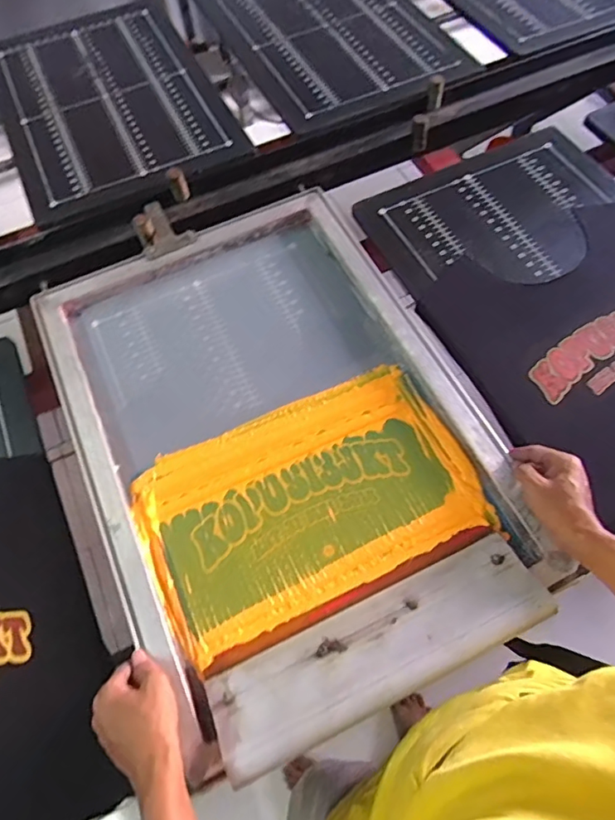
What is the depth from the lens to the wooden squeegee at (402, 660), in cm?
54.0
